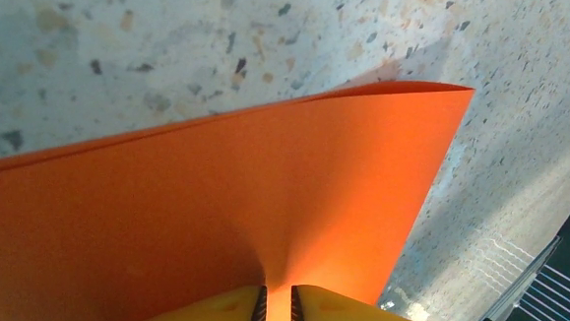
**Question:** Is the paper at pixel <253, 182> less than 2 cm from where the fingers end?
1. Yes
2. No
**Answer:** 2

